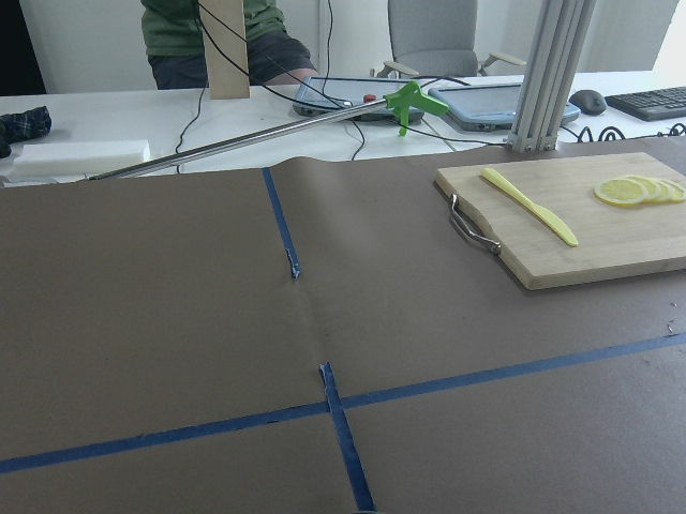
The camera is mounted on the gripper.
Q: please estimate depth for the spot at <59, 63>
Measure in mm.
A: 2159 millimeters, roughly.
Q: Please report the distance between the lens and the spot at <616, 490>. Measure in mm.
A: About 316 millimeters from the camera.
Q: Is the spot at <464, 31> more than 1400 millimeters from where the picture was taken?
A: Yes.
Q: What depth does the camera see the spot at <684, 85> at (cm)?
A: 144.5 centimeters from the camera.
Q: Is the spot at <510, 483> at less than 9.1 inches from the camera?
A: No.
